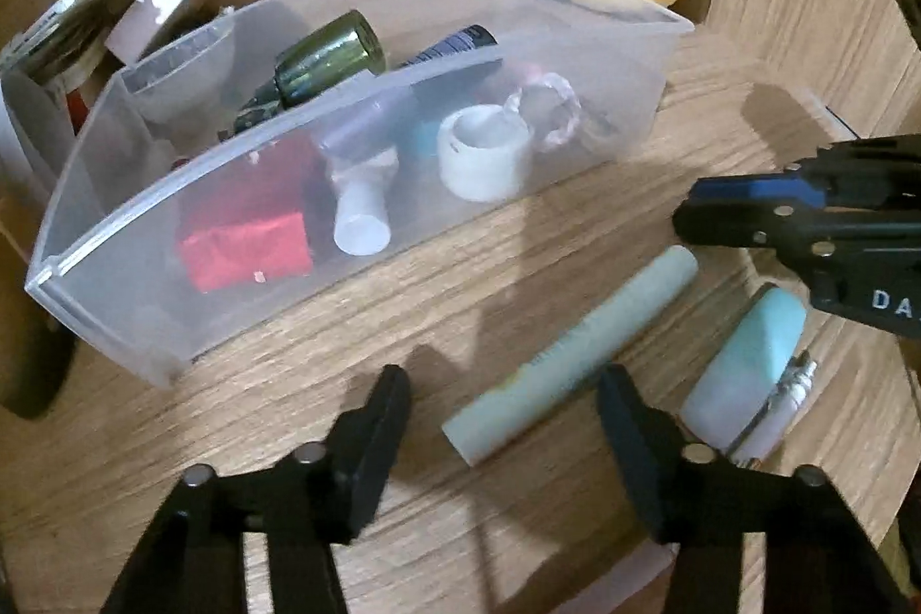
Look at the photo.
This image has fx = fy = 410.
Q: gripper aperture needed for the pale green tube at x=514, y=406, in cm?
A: 1.5 cm
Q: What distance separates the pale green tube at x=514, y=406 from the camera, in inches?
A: 4.4 in
